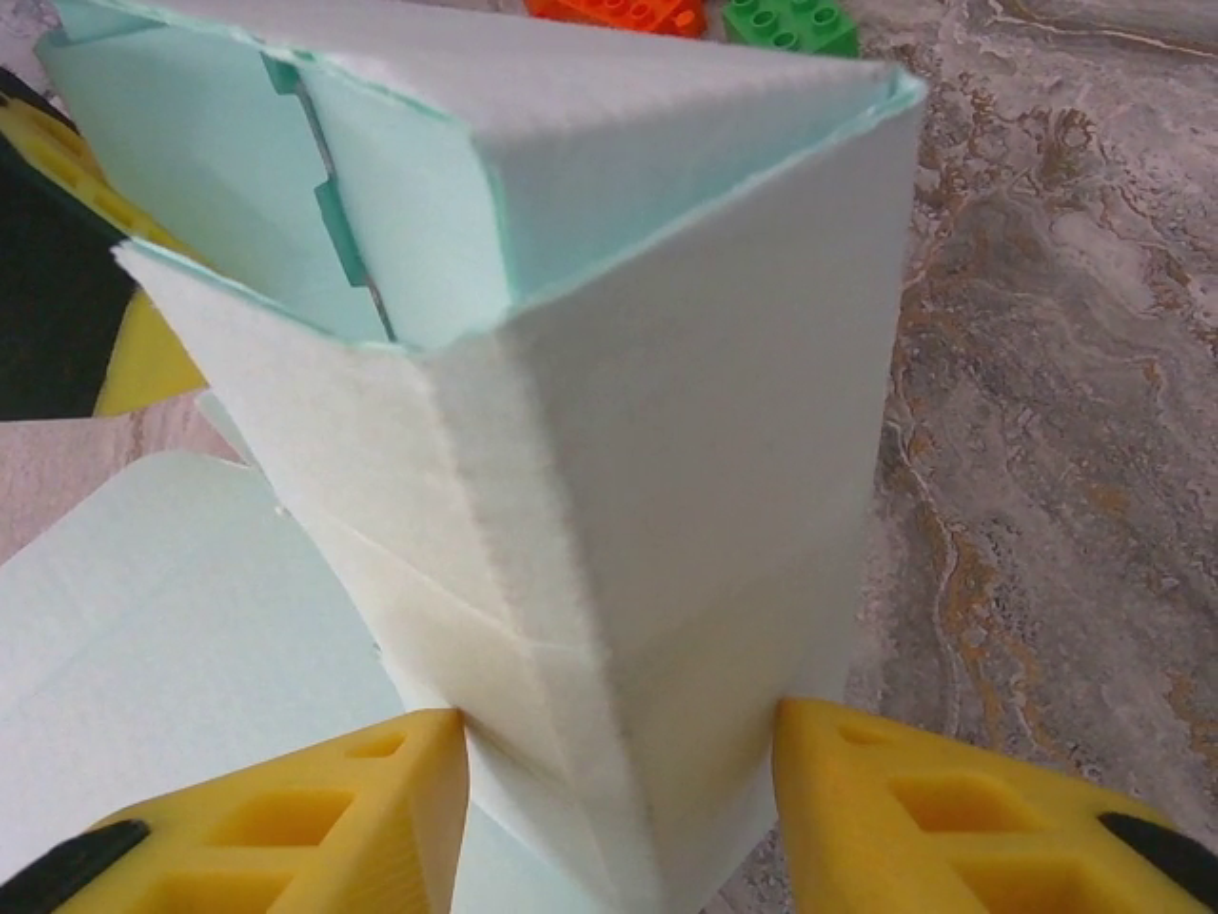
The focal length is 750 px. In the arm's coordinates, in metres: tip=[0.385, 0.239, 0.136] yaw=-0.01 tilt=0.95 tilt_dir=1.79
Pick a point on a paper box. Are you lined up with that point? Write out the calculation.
Paper box: at (539, 324)
Where the gripper would land if lowered vertically: (619, 739)
Gap right in the image ≈ 0.015 m (as if seen from straight overhead; perspective puts the point's pixel left of the landing spot)
Gap up in the image ≈ 0.018 m
Image right, in the arm's axes = (cos(yaw), sin(yaw)) = (cos(-0.01), sin(-0.01)) = (1.000, -0.010)
Image up, in the arm's axes = (-sin(yaw), cos(yaw)) = (0.010, 1.000)
Move = gap right × image right + gap up × image up = 0.015 × (1.000, -0.010) + 0.018 × (0.010, 1.000) = (0.015, 0.018) m
Target = tip + move = (0.385, 0.239) + (0.015, 0.018) = (0.400, 0.257) m
Distance to move = √(0.015² + 0.018²) = 0.023 m
Lined up (within 0.02 m)? 0.023 ≥ 0.02, so no
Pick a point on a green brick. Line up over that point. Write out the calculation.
Green brick: at (809, 27)
Where the gripper would land if lowered vertically: (619, 739)
Gap right in the image ≈ 0.049 m
Gap up in the image ≈ 0.248 m
Image right, in the arm's axes = (cos(yaw), sin(yaw)) = (cos(-0.01), sin(-0.01)) = (1.000, -0.010)
Image up, in the arm's axes = (-sin(yaw), cos(yaw)) = (0.010, 1.000)
Move = gap right × image right + gap up × image up = 0.049 × (1.000, -0.010) + 0.248 × (0.010, 1.000) = (0.051, 0.248) m
Target = tip + move = (0.385, 0.239) + (0.051, 0.248) = (0.436, 0.487) m
Distance to move = √(0.051² + 0.248²) = 0.253 m
Lined up before moving (within 0.02 m)? 0.253 ≥ 0.02, so no
